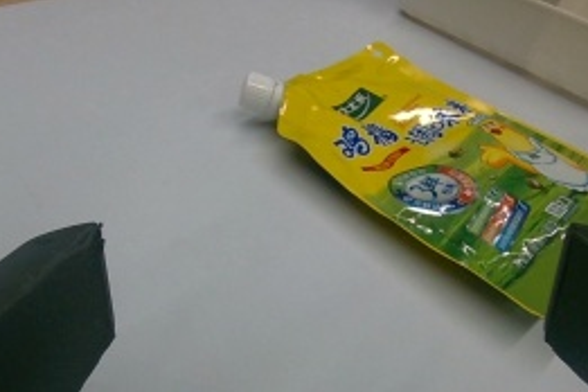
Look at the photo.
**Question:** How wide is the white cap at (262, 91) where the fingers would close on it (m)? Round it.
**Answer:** Width-wise, the white cap at (262, 91) comes in at 0.02 m.

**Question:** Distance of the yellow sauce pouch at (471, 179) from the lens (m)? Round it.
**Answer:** The yellow sauce pouch at (471, 179) lies at roughly 0.24 m from the camera.

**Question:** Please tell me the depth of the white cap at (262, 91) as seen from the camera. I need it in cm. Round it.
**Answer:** The white cap at (262, 91) is at a depth of 26 cm.

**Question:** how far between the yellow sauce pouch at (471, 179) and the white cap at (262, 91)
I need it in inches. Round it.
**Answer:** From the yellow sauce pouch at (471, 179) to the white cap at (262, 91) it is 5 in.

